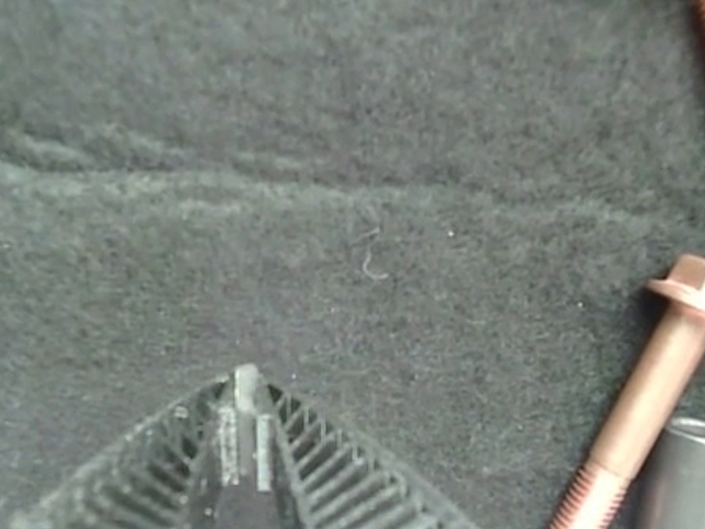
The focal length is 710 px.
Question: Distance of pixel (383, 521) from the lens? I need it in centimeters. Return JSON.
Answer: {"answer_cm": 9.0}

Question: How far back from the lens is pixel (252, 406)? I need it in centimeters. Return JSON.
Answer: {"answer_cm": 11.6}

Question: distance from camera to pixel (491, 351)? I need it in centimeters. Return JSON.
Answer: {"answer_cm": 13.4}

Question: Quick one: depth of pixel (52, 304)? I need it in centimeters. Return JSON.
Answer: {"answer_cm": 12.2}

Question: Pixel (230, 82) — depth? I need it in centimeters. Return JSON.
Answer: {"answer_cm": 12.1}

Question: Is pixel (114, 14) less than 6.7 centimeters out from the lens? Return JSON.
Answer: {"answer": false}

